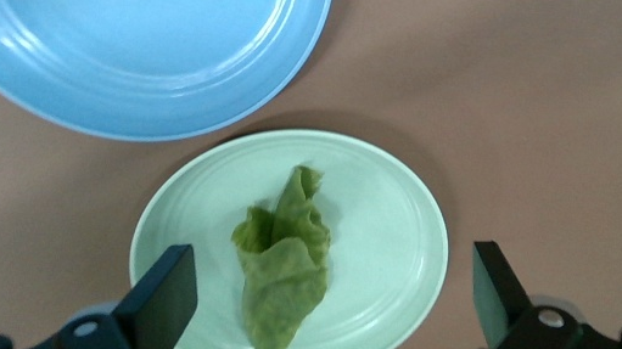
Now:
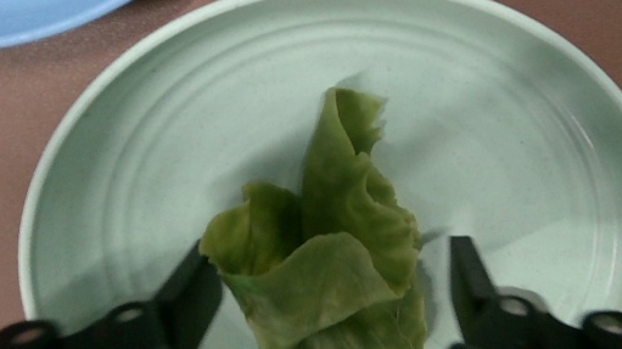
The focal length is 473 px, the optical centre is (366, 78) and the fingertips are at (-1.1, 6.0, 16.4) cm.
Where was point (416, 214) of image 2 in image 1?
[330, 229]
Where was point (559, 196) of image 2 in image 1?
[401, 229]
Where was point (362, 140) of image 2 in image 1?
[309, 192]
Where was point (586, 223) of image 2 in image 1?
[412, 243]
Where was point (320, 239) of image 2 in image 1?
[285, 240]
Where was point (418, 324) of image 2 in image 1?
[323, 283]
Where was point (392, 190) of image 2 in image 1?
[320, 216]
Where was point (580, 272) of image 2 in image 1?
[407, 266]
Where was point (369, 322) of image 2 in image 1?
[300, 280]
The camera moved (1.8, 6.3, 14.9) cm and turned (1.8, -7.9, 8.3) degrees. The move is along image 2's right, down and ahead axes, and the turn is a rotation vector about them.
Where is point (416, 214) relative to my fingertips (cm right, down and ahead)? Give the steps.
Match in image 1: (330, 229)
Lens distortion: small
Corrected for the turn = (330, 229) rotated by (-1.8, 7.9, -8.3) degrees = (419, 245)
Disparity in y = 245 − 214 = 31 px
Pixels from centre = 245 − 78 = 167 px
Depth = (focal length × move down − pixels from centre × move ahead) ÷ disparity = (473 × 6.3 − 167 × 14.9) ÷ 31 = (2979.9 − 2488.3) ÷ 31 = 491.6 ÷ 31 = 15.9 cm
Right of the camera = (x − centre x) × depth ÷ focal length = (416 − 366) × 15.9 ÷ 473 = 1.7 cm
Down from the camera = (y − centre y) × depth ÷ focal length = (214 − 78) × 15.9 ÷ 473 = 4.6 cm
Offset = (right, down, depth) − fingertips = (1.7, 4.6, 15.9) − (-1.1, 6.0, 16.4) = (2.8, -1.4, -0.5) cm
If I closed now, would that point be between the fingertips? maybe
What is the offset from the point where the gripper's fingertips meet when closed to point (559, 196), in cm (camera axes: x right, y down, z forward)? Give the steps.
Match in image 1: (401, 229)
Lens distortion: small
Corrected for the turn = (401, 229) rotated by (-1.8, 7.9, -8.3) degrees = (492, 238)
Disparity in x = 492 − 559 = -67 px
Pixels from centre = 492 − 366 = 126 px
Depth = (focal length × move right − pixels from centre × move ahead) ÷ disparity = (473 × 1.8 − 126 × 14.9) ÷ (-67) = (851.4 − 1877.4) ÷ (-67) = -1026 ÷ (-67) = 15.3 cm
Right of the camera = (x − centre x) × depth ÷ focal length = (559 − 366) × 15.3 ÷ 473 = 6.2 cm
Down from the camera = (y − centre y) × depth ÷ focal length = (196 − 78) × 15.3 ÷ 473 = 3.8 cm
Offset = (right, down, depth) − fingertips = (6.2, 3.8, 15.3) − (-1.1, 6.0, 16.4) = (7.3, -2.2, -1.1) cm
If I closed now, would that point be between the fingertips? no
